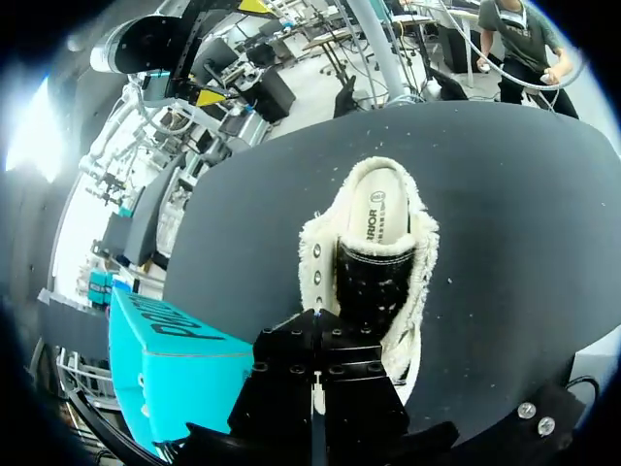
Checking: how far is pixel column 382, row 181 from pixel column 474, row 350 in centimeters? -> 19.4 cm
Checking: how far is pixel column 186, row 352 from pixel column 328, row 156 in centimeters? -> 31.2 cm
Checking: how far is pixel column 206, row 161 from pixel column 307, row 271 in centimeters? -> 243.8 cm
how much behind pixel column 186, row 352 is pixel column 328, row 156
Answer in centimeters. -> 15.8 cm
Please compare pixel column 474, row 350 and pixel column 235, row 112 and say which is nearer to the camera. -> pixel column 474, row 350
